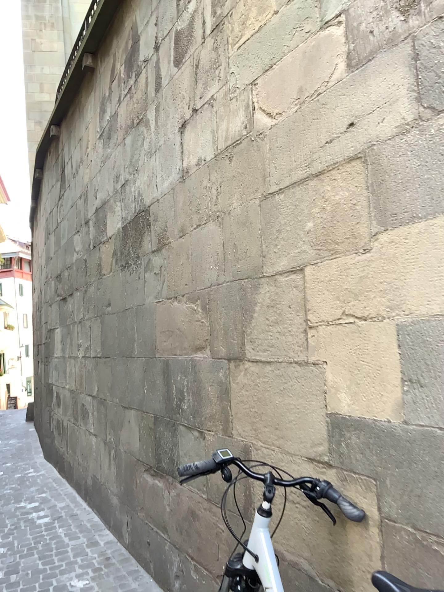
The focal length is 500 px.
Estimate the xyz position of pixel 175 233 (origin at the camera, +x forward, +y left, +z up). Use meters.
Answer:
(2.83, 0.27, 0.35)

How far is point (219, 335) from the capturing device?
7.65ft

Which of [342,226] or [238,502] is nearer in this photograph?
[342,226]

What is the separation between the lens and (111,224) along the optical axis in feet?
12.8

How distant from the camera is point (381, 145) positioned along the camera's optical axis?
151cm

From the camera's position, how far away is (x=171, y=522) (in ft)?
9.29

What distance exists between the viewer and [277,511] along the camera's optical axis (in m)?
1.92

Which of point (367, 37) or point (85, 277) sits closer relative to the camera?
point (367, 37)

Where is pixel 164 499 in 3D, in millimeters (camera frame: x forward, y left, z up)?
(2920, 345, -1207)

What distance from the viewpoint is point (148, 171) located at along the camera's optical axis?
3178mm

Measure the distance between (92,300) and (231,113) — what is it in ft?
8.73

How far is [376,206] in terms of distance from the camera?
60.2 inches

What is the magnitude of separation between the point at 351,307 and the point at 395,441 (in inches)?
16.9

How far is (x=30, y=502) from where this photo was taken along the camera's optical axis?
483 centimetres

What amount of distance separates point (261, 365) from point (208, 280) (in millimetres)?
602

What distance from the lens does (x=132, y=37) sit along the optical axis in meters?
3.58

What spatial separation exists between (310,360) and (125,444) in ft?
7.42

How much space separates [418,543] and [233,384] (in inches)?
40.7

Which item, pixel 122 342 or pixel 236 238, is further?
pixel 122 342

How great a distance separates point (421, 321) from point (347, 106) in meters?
0.76

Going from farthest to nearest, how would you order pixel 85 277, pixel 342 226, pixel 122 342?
pixel 85 277, pixel 122 342, pixel 342 226

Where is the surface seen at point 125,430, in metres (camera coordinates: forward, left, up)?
(3.61, 0.71, -0.99)

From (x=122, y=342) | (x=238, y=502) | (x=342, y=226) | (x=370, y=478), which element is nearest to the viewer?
(x=370, y=478)
